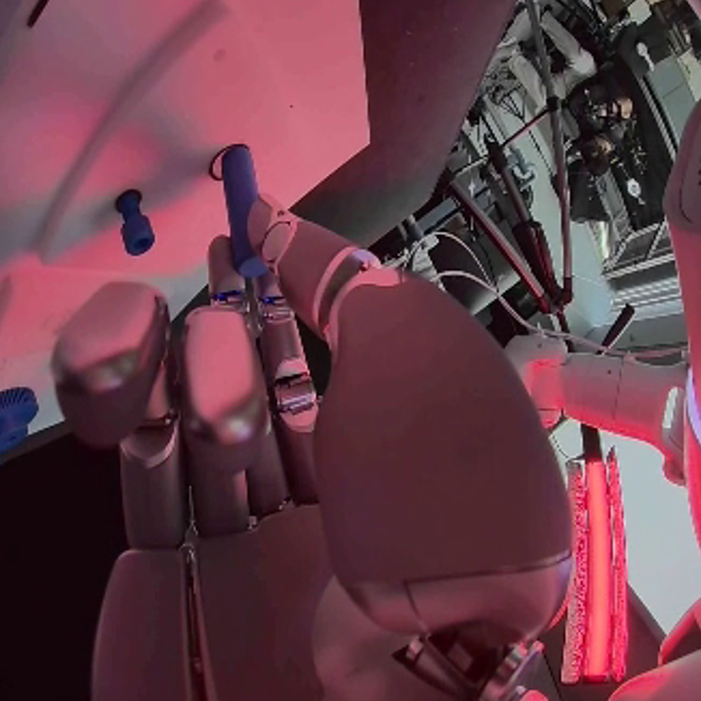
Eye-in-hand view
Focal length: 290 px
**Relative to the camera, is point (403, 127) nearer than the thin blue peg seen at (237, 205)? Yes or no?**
No.

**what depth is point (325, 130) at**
The distance between the lens and point (325, 130) is 16.4 cm.

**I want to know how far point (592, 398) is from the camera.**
Point (592, 398) appears at a camera distance of 33.4 cm.

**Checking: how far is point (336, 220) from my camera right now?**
The range from the camera to point (336, 220) is 34.1 cm.

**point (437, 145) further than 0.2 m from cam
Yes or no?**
Yes.

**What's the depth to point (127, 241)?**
The distance between the lens and point (127, 241) is 9.1 cm.

